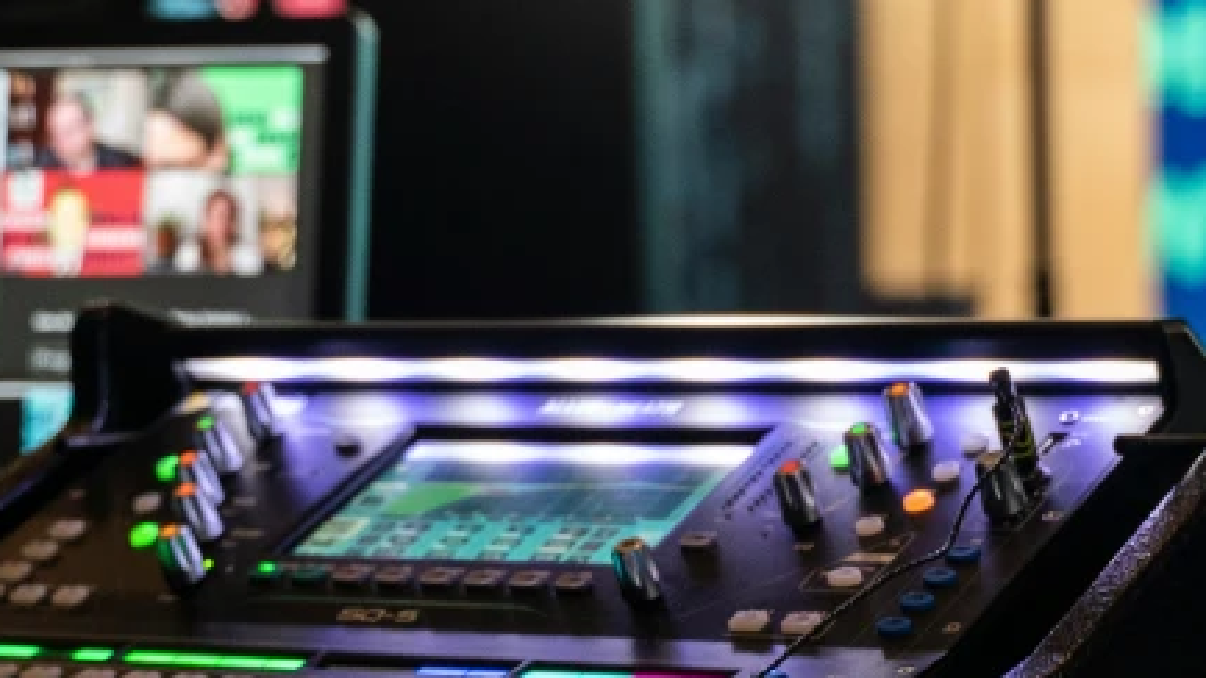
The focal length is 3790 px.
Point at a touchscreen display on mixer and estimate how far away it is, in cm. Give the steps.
Location: (523, 501)
Opposite edges: (295, 546), (746, 457)
Apparent span = √((746 − 295)² + (546 − 457)²) = 460 px
Actual span ≈ 16.0 cm
Distance = focal length × actual span ÷ apparent span = 3790 × 16.0 ÷ 460 = 131.8 cm
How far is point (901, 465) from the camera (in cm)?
127.2
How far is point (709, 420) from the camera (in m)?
1.335
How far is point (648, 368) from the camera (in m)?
1.356
